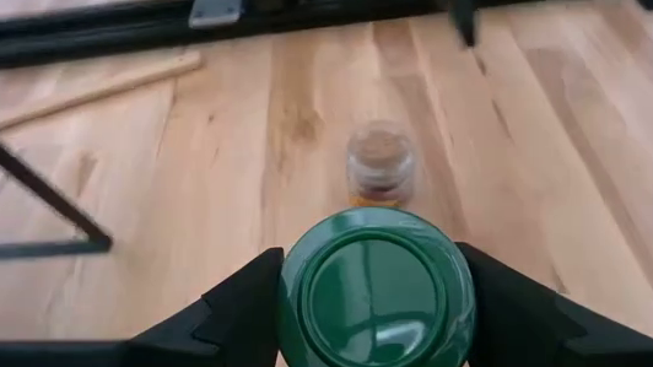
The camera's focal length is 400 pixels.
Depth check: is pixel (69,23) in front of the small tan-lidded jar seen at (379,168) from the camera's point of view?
no
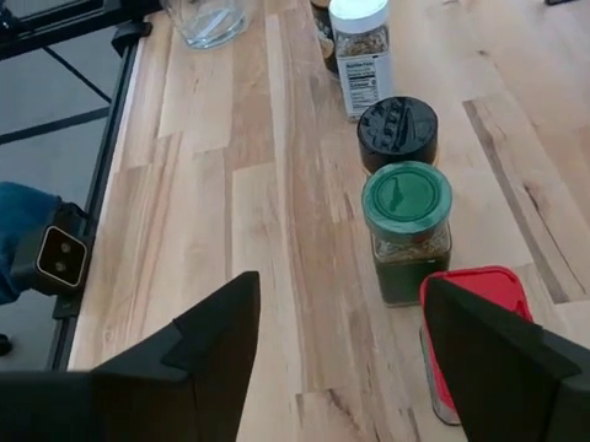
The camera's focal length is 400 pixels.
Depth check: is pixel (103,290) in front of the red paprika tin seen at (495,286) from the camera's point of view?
no
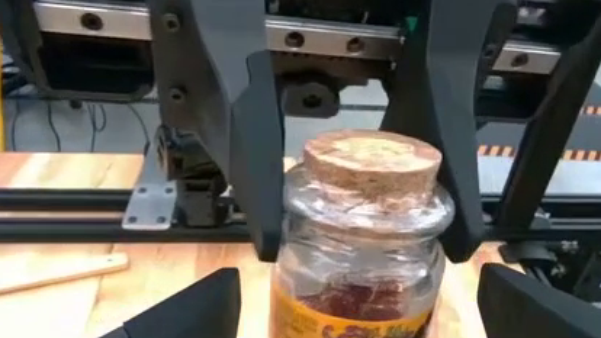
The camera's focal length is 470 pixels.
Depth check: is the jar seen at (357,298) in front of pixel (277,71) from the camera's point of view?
yes
